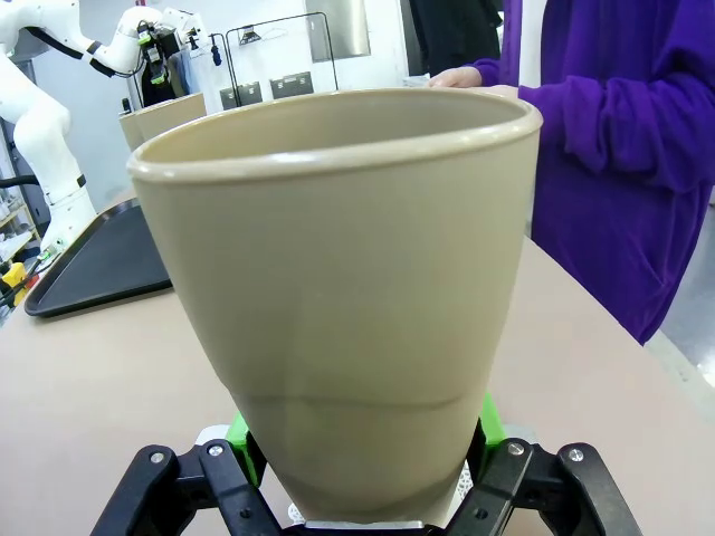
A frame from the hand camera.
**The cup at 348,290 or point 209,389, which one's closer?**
cup at 348,290

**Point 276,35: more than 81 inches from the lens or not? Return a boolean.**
True

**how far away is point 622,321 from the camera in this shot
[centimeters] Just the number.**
45.7

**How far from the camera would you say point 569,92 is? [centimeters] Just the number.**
35.8

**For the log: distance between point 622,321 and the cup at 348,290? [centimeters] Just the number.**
52.7

